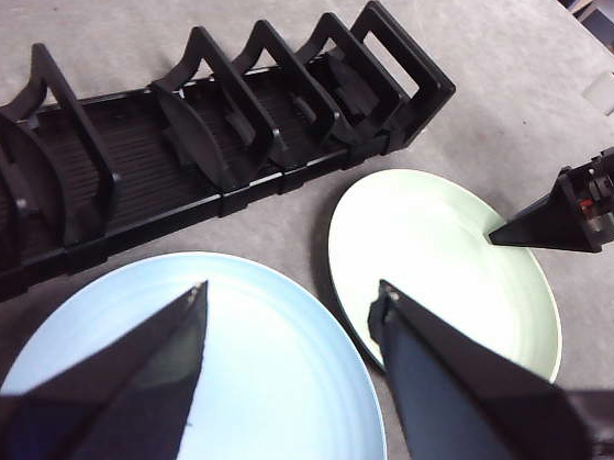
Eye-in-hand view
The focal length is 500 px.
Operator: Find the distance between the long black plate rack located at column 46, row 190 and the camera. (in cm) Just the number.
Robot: 29.9
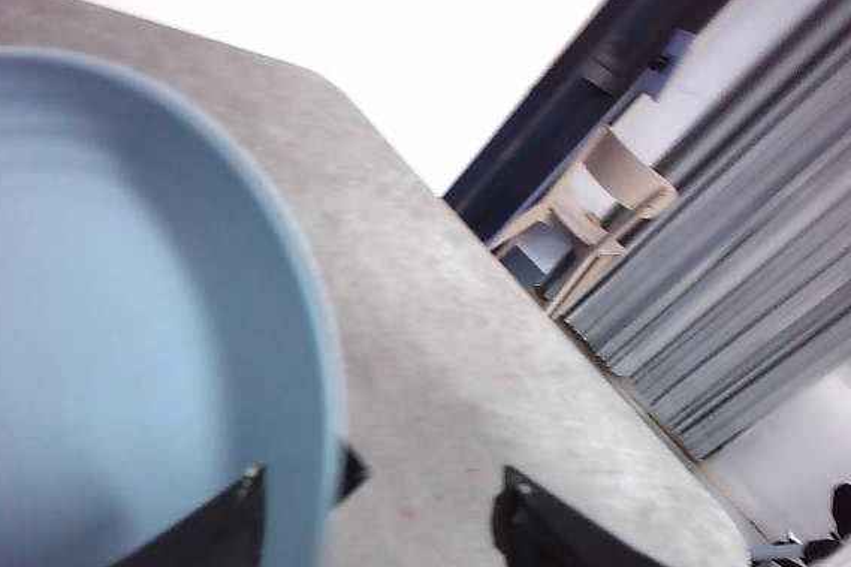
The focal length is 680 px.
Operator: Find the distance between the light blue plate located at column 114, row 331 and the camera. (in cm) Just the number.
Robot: 21.7
